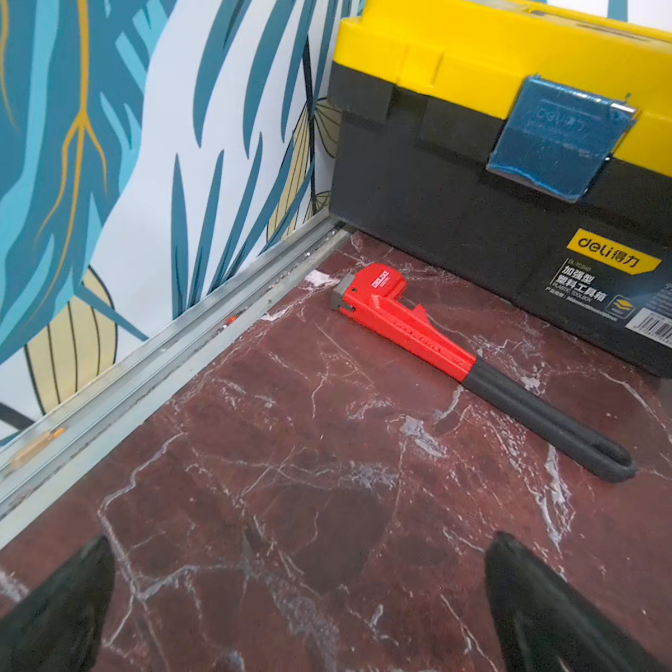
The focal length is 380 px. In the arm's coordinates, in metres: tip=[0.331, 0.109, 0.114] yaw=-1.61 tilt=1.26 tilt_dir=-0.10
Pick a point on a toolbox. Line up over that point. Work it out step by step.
Toolbox: at (600, 164)
Spot straight below the gripper: (258, 629)
Error right in the image ≈ 0.190 m
Error up in the image ≈ 0.210 m
Image right, in the arm's axes = (cos(yaw), sin(yaw)) = (cos(-1.61), sin(-1.61)) = (-0.039, -0.999)
Image up, in the arm's axes = (-sin(yaw), cos(yaw)) = (0.999, -0.039)
Move = error right × image right + error up × image up = 0.190 × (-0.039, -0.999) + 0.210 × (0.999, -0.039) = (0.202, -0.198) m
Target = tip + move = (0.331, 0.109) + (0.202, -0.198) = (0.533, -0.089) m
Length of the move = √(0.202² + (-0.198)²) = 0.283 m
Lined up before moving (within 0.02 m)? 0.283 ≥ 0.02, so no
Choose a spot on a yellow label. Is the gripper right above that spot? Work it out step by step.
Yellow label: at (589, 243)
Spot straight below the gripper: (258, 629)
Error right in the image ≈ 0.221 m
Error up in the image ≈ 0.209 m
Image right, in the arm's axes = (cos(yaw), sin(yaw)) = (cos(-1.61), sin(-1.61)) = (-0.039, -0.999)
Image up, in the arm's axes = (-sin(yaw), cos(yaw)) = (0.999, -0.039)
Move = error right × image right + error up × image up = 0.221 × (-0.039, -0.999) + 0.209 × (0.999, -0.039) = (0.200, -0.229) m
Target = tip + move = (0.331, 0.109) + (0.200, -0.229) = (0.531, -0.120) m
Length of the move = √(0.200² + (-0.229)²) = 0.304 m
Lined up (within 0.02 m)? 0.304 ≥ 0.02, so no
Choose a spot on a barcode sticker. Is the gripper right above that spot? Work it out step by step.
Barcode sticker: at (653, 325)
Spot straight below the gripper: (258, 629)
Error right in the image ≈ 0.280 m
Error up in the image ≈ 0.171 m
Image right, in the arm's axes = (cos(yaw), sin(yaw)) = (cos(-1.61), sin(-1.61)) = (-0.039, -0.999)
Image up, in the arm's axes = (-sin(yaw), cos(yaw)) = (0.999, -0.039)
Move = error right × image right + error up × image up = 0.280 × (-0.039, -0.999) + 0.171 × (0.999, -0.039) = (0.160, -0.286) m
Target = tip + move = (0.331, 0.109) + (0.160, -0.286) = (0.491, -0.177) m
Length of the move = √(0.160² + (-0.286)²) = 0.328 m
Lined up (within 0.02 m)? 0.328 ≥ 0.02, so no
